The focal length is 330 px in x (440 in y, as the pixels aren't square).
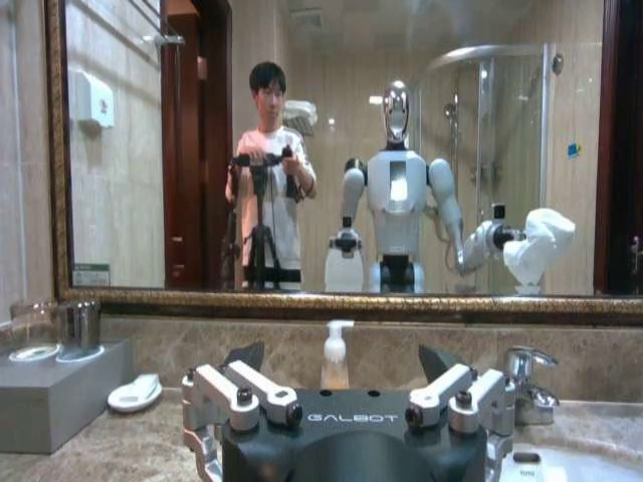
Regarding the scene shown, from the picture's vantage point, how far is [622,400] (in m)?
0.71

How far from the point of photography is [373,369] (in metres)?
0.72

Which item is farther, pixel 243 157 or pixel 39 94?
pixel 243 157

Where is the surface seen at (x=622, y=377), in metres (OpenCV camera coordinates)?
(0.658, 0.217, 0.708)

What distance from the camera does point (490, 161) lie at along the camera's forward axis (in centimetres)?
223.5

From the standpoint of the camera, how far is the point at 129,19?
1099 millimetres

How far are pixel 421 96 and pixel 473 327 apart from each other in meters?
1.92

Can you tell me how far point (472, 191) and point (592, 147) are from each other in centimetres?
63.9

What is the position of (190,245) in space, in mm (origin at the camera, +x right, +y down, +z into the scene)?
(-795, 1, 1953)

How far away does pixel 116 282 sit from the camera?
1073mm

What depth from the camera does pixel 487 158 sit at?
2.23m

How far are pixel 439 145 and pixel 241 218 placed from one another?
55.37 inches

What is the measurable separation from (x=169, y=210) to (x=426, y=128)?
1.73m

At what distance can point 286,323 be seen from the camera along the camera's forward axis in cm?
72.7

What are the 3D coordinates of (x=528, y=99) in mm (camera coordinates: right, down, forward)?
(1471, -779, 2305)

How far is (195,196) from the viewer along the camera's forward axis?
6.378 ft

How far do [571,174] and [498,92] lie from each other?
2.225ft

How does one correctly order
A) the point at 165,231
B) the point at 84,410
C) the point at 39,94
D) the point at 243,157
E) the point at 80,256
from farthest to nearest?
the point at 243,157 > the point at 165,231 > the point at 80,256 > the point at 39,94 > the point at 84,410

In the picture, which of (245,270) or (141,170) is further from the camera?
(245,270)

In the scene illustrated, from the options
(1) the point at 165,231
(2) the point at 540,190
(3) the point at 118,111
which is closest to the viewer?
(3) the point at 118,111

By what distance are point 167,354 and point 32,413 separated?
0.23 m

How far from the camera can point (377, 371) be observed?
723 mm

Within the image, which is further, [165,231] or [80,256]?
[165,231]
